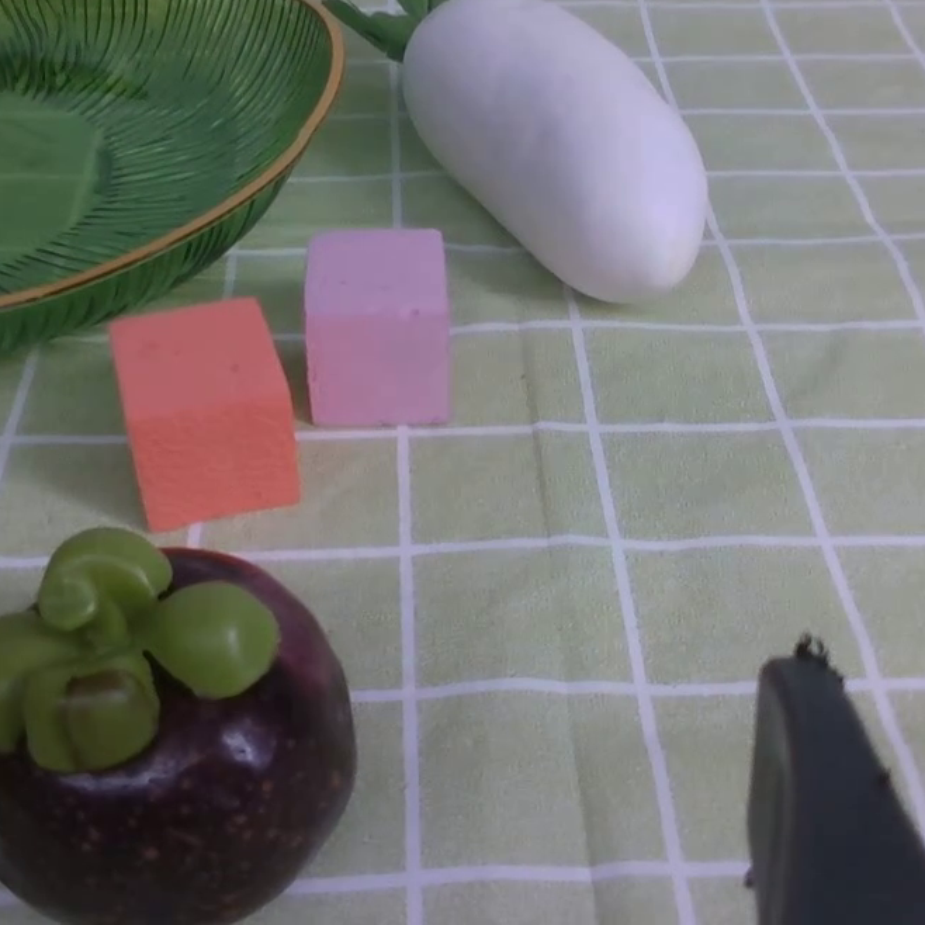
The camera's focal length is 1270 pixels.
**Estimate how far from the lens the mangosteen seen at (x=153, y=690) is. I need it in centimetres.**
Around 19.2 cm.

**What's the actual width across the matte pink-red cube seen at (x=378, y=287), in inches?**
Around 1.3 in.

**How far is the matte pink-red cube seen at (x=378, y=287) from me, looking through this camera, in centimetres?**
Around 29.8 cm.

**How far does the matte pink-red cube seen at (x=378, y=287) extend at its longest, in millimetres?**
Around 48 mm.

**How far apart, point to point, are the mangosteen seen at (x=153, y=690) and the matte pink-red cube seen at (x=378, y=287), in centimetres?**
Around 13.1 cm.

